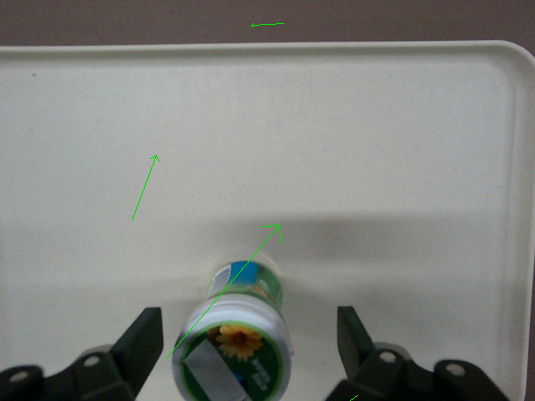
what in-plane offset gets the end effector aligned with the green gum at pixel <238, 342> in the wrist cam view 0.5 centimetres to the left, then 1.0 centimetres down
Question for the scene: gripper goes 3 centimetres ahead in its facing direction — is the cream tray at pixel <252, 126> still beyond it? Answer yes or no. yes
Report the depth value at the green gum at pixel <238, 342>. approx. 14.6 centimetres
